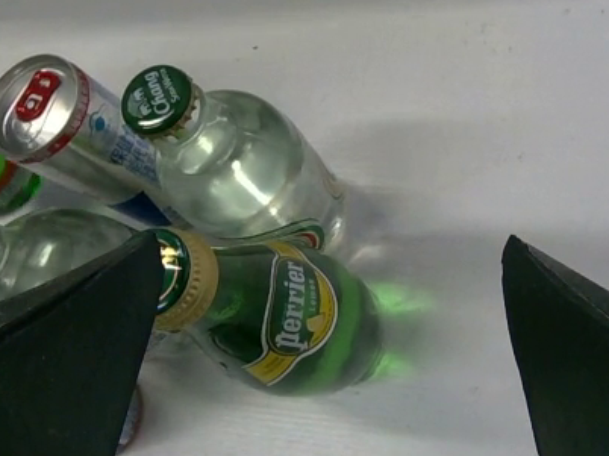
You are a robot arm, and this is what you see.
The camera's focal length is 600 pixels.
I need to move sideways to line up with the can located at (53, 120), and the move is 5.0 inches to the left.
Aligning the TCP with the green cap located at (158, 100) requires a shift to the left.
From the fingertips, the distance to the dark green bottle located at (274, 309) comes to 2.5 inches.
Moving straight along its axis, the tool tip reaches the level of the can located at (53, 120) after 4.2 inches.
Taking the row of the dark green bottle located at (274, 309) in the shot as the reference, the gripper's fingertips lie above it.
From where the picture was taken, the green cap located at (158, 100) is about 8.0 inches away.
